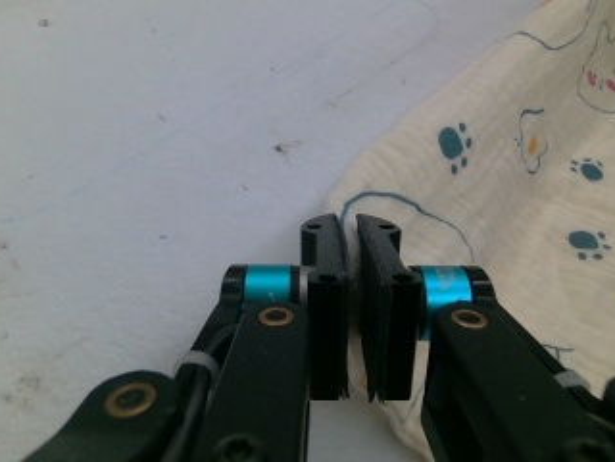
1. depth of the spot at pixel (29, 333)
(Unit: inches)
5.2 inches.
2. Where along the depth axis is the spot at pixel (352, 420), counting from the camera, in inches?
5.0 inches.
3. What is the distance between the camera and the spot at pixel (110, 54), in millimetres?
214 millimetres.
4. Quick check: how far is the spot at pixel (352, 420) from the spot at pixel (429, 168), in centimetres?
9.1 centimetres.
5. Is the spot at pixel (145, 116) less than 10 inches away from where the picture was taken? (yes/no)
Yes.
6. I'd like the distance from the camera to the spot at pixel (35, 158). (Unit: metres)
0.171 metres.
